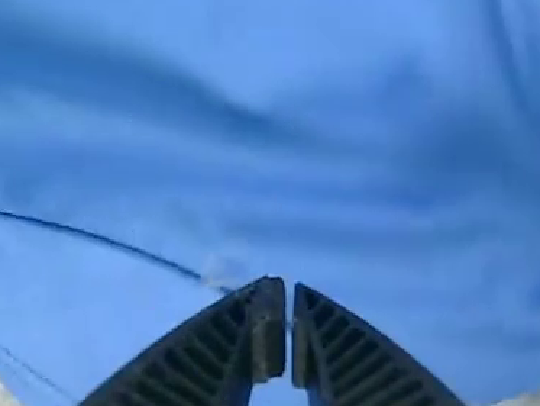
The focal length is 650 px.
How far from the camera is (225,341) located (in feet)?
0.376

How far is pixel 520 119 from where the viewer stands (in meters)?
0.160

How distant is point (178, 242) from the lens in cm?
18.4

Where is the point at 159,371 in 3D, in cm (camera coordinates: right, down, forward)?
(-1.7, 2.6, 10.4)

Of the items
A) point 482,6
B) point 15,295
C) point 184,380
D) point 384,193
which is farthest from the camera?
point 15,295

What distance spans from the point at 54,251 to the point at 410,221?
9.9 cm

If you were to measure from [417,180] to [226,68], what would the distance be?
5.7 cm

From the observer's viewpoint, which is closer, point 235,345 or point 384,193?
point 235,345

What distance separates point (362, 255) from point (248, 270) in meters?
0.033

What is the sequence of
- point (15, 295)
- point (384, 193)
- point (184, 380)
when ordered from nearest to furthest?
point (184, 380) < point (384, 193) < point (15, 295)

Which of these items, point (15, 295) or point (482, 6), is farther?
point (15, 295)

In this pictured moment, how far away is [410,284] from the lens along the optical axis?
184mm

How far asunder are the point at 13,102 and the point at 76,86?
1.7 cm

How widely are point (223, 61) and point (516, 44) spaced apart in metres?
0.071

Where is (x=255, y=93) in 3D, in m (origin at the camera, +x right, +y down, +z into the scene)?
(-0.004, -0.027, 0.164)

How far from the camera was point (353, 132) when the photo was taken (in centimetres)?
16.6

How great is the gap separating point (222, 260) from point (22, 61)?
0.072 metres

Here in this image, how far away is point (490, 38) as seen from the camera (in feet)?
0.501

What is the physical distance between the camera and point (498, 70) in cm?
15.5

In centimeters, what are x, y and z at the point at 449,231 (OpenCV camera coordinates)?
(4.9, 0.8, 17.5)

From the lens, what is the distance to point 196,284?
0.624ft

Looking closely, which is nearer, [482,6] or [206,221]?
[482,6]

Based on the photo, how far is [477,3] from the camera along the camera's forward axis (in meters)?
0.150
